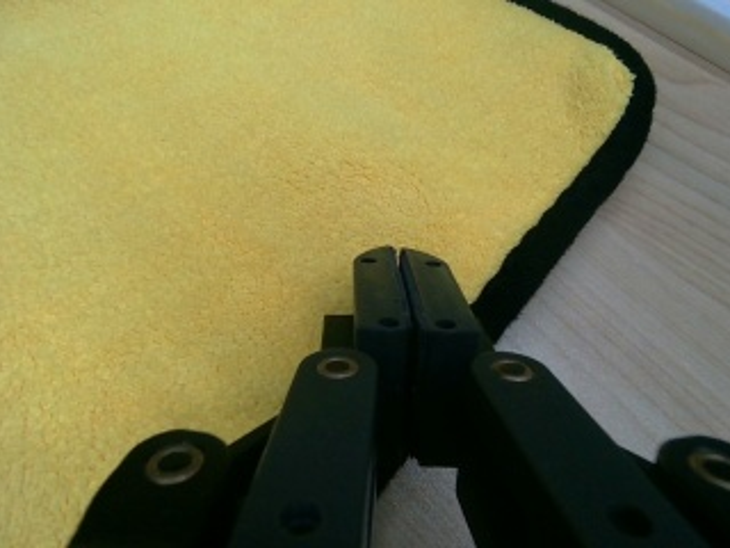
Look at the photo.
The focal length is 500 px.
### What is the distance between the camera and the surface at 167,313 (inches)? Round it.
4

### How do the surface at 101,190 and the surface at 144,85 compare, which is closer to the camera?
surface at 101,190

### Find the distance between the cloth @ 158,172 and the camera. Report lengths in inches. Round it.
4

### Estimate the camera's range to the surface at 466,81. Report lengths in inches. Round it.
6

### Report the point-to-point distance between the surface at 238,450 and the surface at 101,190. Report lengths in inches. Round it.
3

